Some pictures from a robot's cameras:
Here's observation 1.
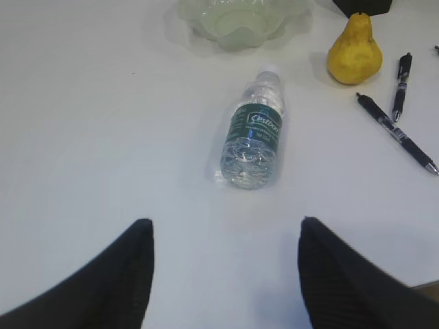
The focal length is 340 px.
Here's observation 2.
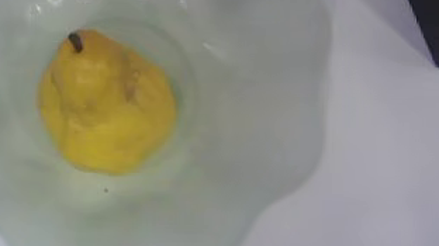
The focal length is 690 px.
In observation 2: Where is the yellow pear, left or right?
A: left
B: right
A: left
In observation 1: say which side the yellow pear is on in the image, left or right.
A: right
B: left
A: right
